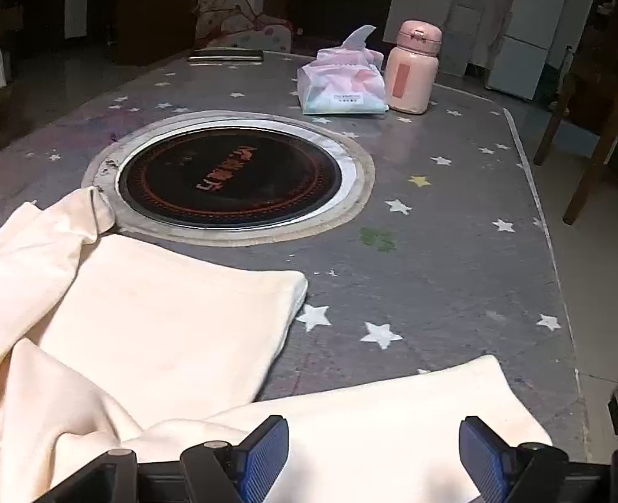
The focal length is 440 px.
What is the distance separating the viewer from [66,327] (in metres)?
0.261

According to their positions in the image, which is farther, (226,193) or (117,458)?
(226,193)

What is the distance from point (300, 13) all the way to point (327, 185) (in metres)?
4.569

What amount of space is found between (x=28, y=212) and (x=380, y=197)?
34.7cm

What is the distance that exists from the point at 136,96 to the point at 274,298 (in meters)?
0.549

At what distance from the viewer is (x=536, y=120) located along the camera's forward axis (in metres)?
3.433

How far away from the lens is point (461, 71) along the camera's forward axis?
164.04 inches

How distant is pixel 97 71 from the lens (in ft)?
10.835

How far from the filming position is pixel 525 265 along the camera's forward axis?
0.377m

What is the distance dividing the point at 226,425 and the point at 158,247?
176 millimetres

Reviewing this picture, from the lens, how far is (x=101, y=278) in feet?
0.984

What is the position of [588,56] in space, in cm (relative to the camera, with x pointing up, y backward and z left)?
(210.8, -345.8, -267.8)

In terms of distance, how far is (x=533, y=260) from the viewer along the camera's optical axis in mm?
385

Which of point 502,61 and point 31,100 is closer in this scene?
point 31,100

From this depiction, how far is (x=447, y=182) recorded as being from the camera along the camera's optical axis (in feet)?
1.614

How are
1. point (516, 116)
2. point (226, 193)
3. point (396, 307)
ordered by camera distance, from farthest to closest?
point (516, 116) > point (226, 193) > point (396, 307)

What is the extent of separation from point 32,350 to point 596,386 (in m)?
1.423

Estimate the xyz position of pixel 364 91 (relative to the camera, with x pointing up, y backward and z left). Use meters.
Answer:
(0.233, -0.605, -0.073)

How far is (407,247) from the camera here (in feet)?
1.227

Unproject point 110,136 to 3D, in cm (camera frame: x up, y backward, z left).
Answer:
(15.7, -52.4, 26.2)

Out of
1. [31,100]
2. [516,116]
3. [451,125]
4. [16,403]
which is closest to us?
[16,403]

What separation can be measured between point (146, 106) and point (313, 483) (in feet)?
1.955

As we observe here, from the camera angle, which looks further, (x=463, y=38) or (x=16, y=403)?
(x=463, y=38)
